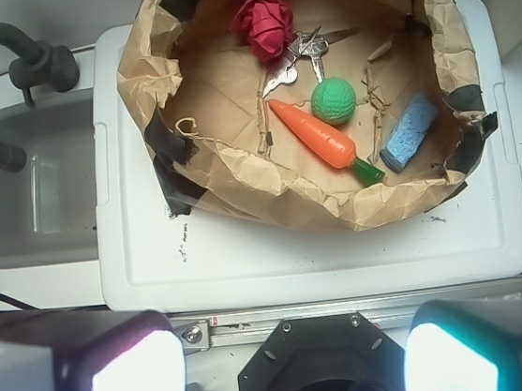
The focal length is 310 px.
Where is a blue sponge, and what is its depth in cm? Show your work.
Position in the image: (407, 136)
Endpoints: (389, 167), (428, 100)
Size in the image = sqrt((428 - 389)^2 + (167 - 100)^2) = 78 px
Physical size: about 7.2 cm
Distance from the camera = focal length * physical size / size in the image = 310 * 7.2 / 78 = 28.6 cm
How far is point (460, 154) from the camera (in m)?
0.194
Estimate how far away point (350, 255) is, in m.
0.289
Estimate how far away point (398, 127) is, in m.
0.280
